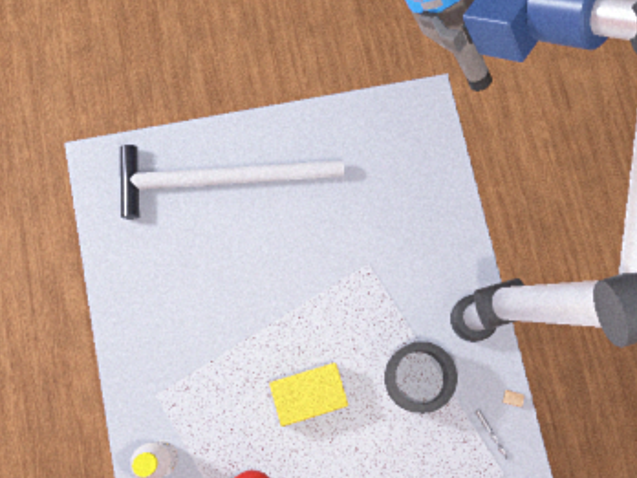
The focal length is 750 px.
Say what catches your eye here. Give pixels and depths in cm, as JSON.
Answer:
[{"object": "sponge", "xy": [308, 394], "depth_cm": 106.1}, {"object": "hammer", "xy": [209, 176], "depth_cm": 114.3}]

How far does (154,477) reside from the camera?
99.8 cm

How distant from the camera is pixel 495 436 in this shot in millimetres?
1080

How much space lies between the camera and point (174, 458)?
1.054m

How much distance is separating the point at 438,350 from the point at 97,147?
1.978ft

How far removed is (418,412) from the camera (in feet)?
3.428

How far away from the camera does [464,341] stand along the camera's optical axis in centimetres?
111.6

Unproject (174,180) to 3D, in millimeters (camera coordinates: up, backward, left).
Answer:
(88, -1143, 214)

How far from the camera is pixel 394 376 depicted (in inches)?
41.56

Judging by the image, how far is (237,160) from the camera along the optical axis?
1.175 metres

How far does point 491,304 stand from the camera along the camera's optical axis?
91.0cm

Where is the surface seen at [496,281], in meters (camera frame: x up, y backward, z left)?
(-0.065, -1.135, -0.275)
